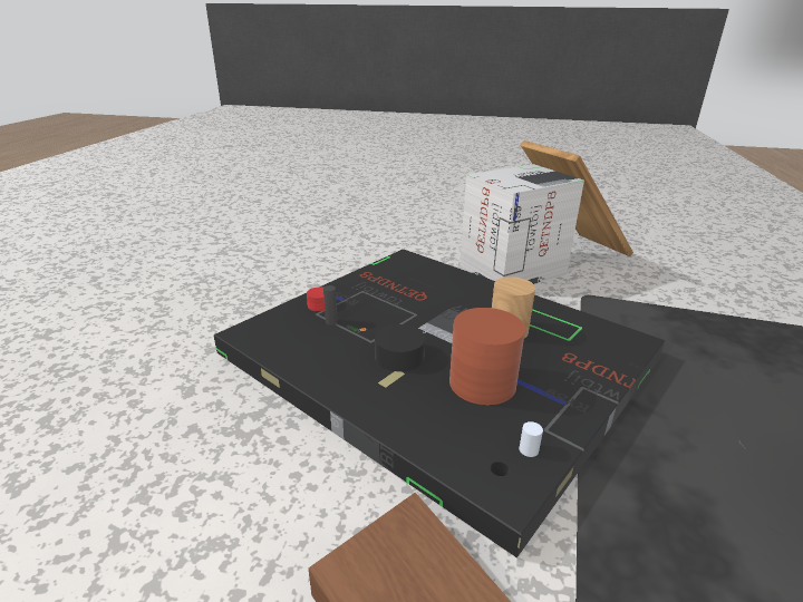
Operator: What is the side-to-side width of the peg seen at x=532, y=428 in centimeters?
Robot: 0.8 cm.
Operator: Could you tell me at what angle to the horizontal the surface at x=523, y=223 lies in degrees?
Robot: 90°.
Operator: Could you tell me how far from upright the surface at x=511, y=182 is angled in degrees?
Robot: 90°.
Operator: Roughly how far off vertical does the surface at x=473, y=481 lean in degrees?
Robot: 90°.
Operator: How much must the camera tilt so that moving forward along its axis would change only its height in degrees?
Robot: 61°.
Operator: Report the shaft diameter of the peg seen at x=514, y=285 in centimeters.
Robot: 2.4 cm.
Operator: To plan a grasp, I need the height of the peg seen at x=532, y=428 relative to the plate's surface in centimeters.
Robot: 1.2 cm.
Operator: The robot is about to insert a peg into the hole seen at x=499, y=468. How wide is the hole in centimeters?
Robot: 0.8 cm.
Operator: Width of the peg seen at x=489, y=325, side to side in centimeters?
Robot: 3.5 cm.
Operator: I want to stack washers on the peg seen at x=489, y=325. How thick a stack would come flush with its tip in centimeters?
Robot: 3.6 cm.
